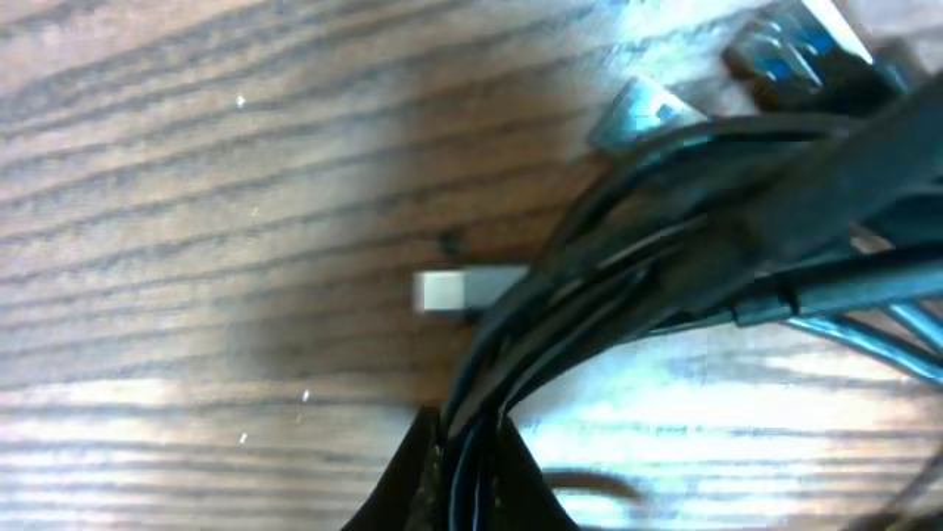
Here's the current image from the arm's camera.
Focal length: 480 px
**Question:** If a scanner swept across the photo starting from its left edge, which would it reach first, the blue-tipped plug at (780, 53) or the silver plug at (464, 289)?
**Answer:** The silver plug.

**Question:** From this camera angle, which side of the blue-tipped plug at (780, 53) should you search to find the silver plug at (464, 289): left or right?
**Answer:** Left.

